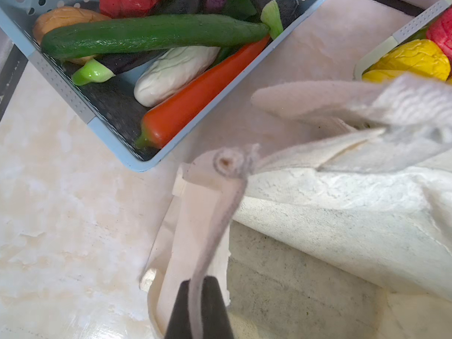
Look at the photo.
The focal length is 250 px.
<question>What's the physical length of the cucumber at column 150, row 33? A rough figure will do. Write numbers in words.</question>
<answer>Twenty-two centimetres.</answer>
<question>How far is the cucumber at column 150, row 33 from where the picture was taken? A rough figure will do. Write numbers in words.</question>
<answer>Twenty-four centimetres.</answer>
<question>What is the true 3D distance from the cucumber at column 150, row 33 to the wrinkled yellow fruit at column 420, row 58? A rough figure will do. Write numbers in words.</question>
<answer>Thirty centimetres.</answer>
